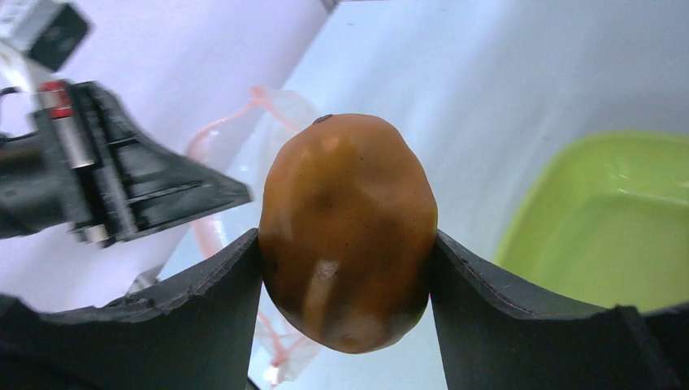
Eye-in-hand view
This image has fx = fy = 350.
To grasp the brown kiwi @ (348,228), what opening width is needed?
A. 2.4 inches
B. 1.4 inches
A.
